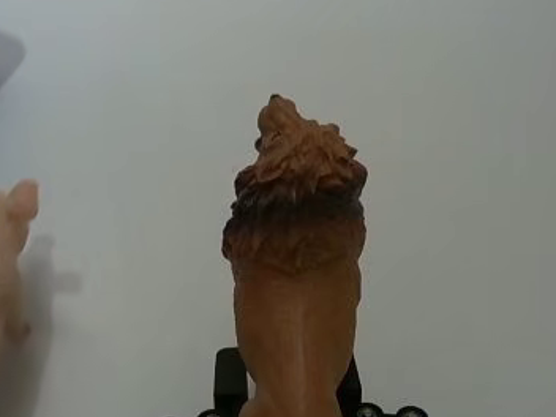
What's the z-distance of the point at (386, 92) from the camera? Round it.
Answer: The camera is 30 centimetres from the point at (386, 92).
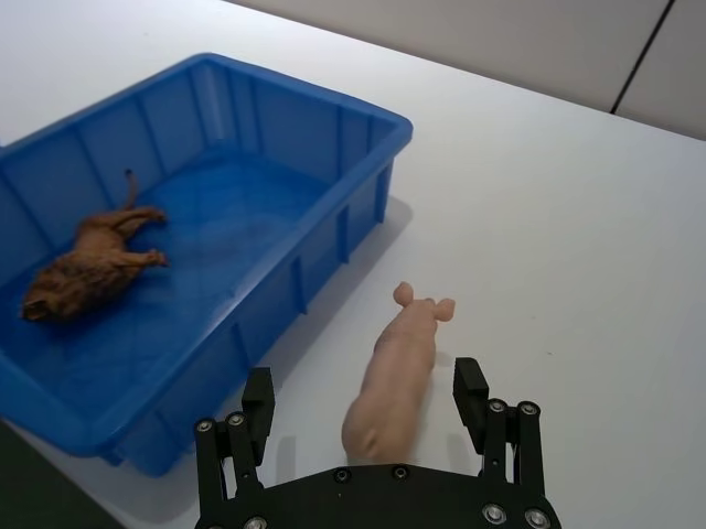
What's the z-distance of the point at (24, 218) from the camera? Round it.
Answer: The camera is 25 centimetres from the point at (24, 218).
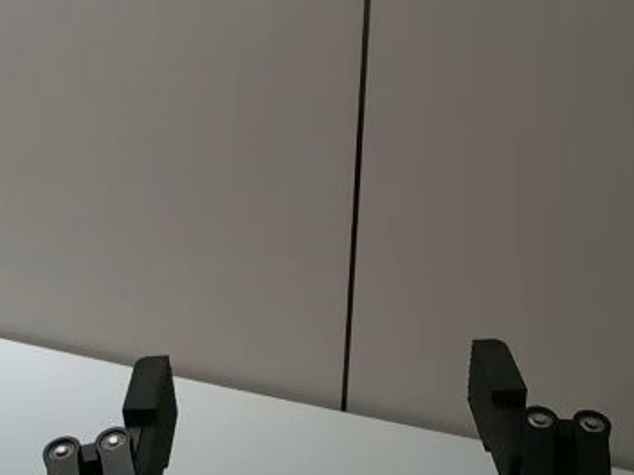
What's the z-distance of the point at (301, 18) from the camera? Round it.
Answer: The camera is 49 centimetres from the point at (301, 18).
